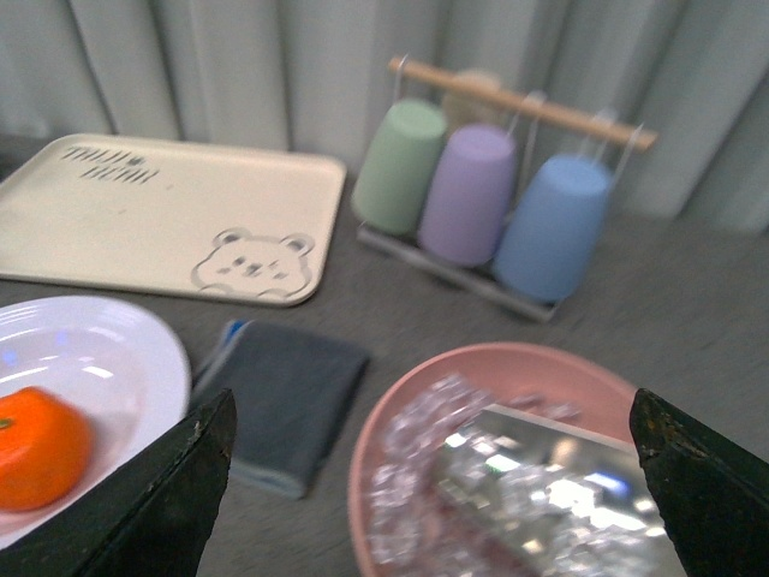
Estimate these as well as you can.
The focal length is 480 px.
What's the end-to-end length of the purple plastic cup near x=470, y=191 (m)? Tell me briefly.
around 0.123 m
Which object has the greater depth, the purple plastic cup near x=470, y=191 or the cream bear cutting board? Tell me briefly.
The cream bear cutting board, by depth.
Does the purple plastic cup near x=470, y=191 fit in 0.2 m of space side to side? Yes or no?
yes
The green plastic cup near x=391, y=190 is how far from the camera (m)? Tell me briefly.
About 0.440 m from the camera.
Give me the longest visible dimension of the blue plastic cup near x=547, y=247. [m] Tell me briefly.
Around 0.123 m, longest side.
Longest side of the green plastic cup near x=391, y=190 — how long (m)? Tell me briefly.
around 0.124 m
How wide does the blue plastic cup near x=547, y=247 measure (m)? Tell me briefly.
Looks like 0.068 m.
